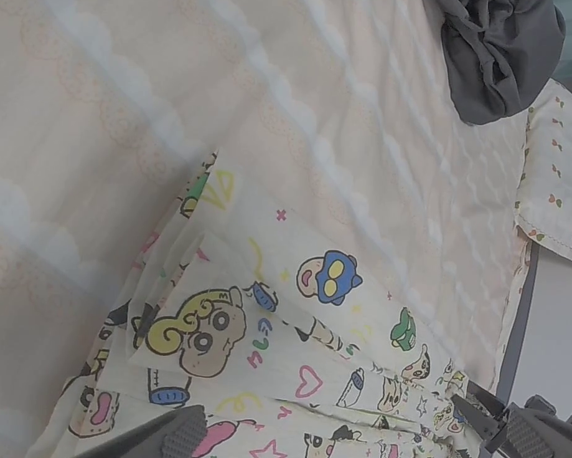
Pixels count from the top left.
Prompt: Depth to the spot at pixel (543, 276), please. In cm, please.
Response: I'd say 75.0 cm.

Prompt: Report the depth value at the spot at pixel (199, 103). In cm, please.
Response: About 17.2 cm.

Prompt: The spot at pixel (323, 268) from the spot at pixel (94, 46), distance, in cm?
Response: Roughly 18.3 cm in a straight line.

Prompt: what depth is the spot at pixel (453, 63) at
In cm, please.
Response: About 37.9 cm from the camera.

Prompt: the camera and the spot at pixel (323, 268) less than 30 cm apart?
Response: Yes

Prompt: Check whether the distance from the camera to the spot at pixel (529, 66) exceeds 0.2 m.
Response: Yes

